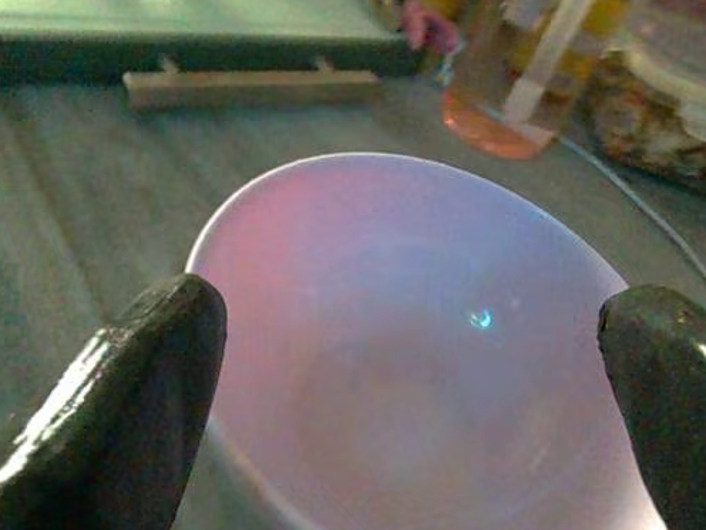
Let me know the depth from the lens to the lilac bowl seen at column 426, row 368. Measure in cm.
19.4cm

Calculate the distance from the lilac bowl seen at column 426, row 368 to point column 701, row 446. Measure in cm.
12.5cm

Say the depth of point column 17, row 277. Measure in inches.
7.3in

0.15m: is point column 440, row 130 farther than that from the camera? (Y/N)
Y

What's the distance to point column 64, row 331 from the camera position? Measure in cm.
17.5cm

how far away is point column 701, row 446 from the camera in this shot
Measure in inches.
2.8in

